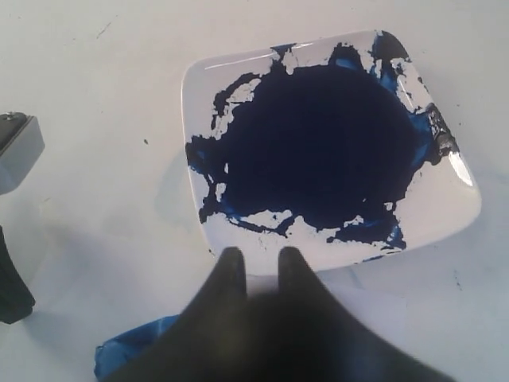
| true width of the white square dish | 241 mm |
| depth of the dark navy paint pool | 373 mm |
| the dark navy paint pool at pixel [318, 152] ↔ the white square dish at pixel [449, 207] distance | 121 mm |
